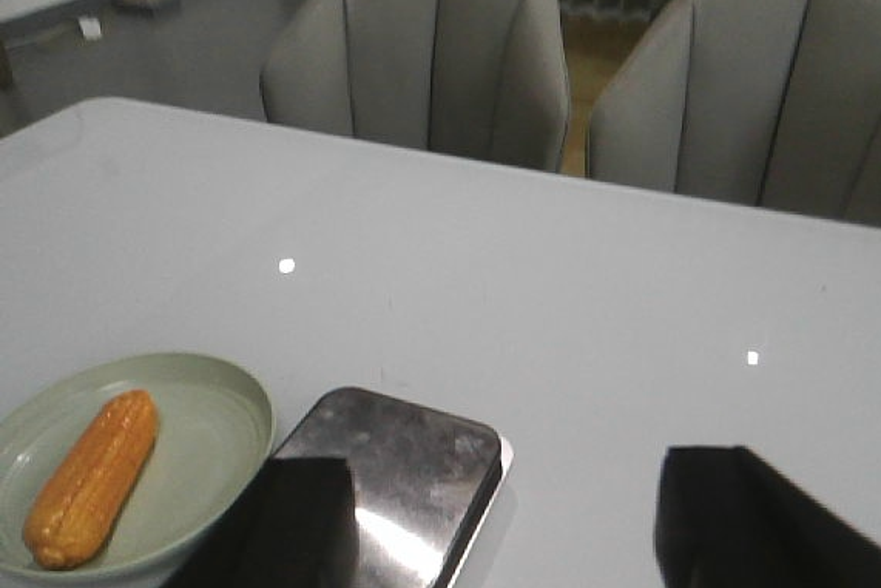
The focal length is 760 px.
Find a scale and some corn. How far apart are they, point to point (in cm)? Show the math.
Scale: pixel (384, 510), depth ≈ 45.6 cm
Corn: pixel (91, 479), depth ≈ 46.6 cm
Gap in the image plane ≈ 18.0 cm
Depth gap = 46.6 - 45.6 = 1.0 cm
Distance = √(gap in the image plane² + depth gap²) = √(18.0² + 1.0²) = 18.0 cm
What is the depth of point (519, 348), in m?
0.64
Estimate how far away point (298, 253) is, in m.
0.77
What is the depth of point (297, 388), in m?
0.60
